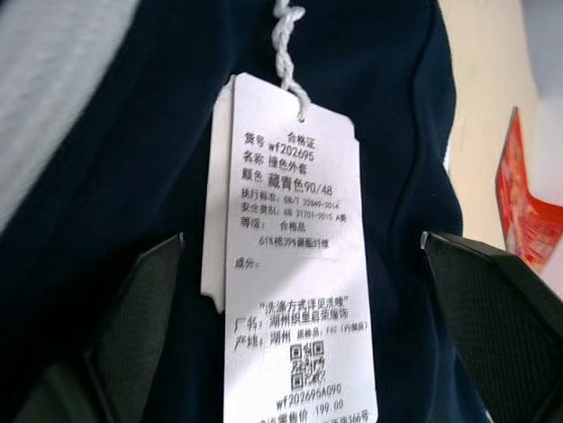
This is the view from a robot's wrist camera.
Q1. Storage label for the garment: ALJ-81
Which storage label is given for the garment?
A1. The garment's storage label is ALJ-81.

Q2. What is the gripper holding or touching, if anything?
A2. Possibly the navy fabric; contact isn't clear.

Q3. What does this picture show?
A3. A close view of a white paper label with Chinese printing, hanging from a twisted white cord against dark navy fabric, with dark gripper fingers on either side.

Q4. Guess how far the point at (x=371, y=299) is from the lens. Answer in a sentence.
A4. The point at (x=371, y=299) sits about 12.8 cm away.

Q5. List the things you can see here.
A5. There is a dark navy garment, a printed white hang tag on a white cord, two dark gripper fingers, a pale surface and something red and white at the right edge.

